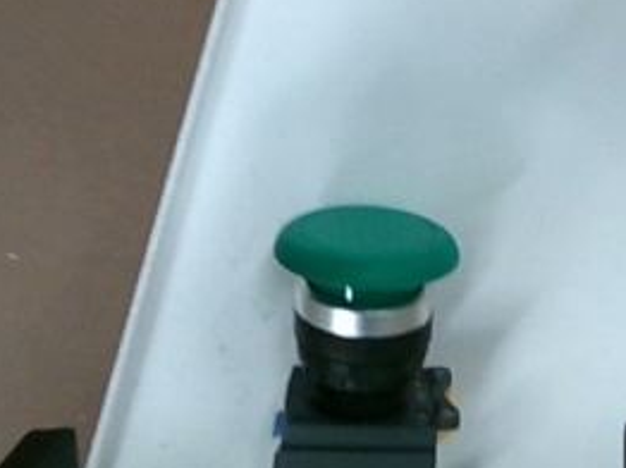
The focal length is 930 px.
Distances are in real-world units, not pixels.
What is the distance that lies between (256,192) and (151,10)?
0.10 meters

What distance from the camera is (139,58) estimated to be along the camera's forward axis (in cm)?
28.9

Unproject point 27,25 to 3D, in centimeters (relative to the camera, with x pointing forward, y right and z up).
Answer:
(28.7, -8.7, 6.4)

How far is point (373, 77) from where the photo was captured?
8.03 inches

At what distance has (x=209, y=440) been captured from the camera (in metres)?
0.23

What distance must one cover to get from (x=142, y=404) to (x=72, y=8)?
128 millimetres

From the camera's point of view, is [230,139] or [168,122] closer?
[230,139]

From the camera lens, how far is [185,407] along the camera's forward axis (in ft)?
0.74

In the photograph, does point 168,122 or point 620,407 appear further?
point 168,122

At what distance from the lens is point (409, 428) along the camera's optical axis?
196mm

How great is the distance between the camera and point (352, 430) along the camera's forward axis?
0.643ft

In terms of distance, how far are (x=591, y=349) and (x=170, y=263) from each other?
0.331ft

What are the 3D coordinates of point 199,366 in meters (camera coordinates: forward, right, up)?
(0.223, -0.026, -0.030)

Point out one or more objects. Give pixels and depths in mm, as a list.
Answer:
- drawer wall [240,5]: 199 mm
- button [361,349]: 191 mm

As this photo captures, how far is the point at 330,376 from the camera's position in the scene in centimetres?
19.5

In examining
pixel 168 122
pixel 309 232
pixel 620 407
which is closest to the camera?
pixel 309 232

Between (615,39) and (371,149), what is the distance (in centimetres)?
6.1

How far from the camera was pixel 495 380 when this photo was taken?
0.23m
